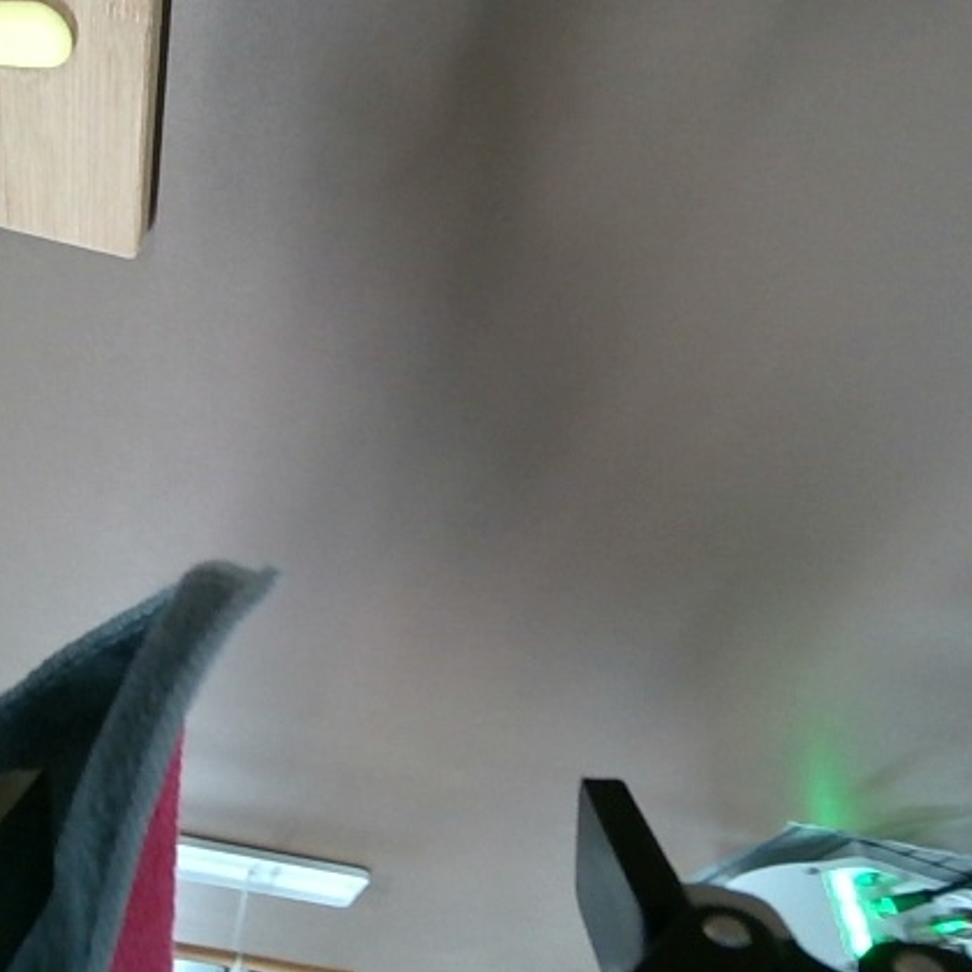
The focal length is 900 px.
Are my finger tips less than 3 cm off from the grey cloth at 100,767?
No

